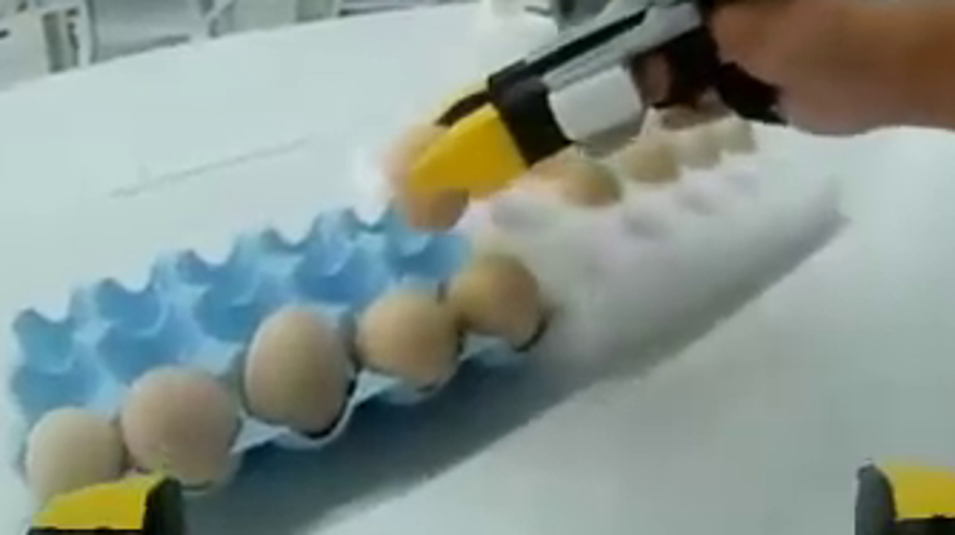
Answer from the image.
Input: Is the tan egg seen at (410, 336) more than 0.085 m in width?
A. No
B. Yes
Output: A
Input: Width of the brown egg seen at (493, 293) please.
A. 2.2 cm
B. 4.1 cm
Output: B
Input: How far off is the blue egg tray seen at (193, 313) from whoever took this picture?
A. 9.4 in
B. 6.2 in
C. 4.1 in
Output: A
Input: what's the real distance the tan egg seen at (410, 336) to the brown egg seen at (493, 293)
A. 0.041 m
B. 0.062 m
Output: A
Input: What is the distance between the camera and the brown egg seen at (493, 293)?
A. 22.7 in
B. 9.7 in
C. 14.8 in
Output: B
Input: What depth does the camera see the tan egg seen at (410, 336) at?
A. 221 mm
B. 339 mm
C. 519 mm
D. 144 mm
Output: A
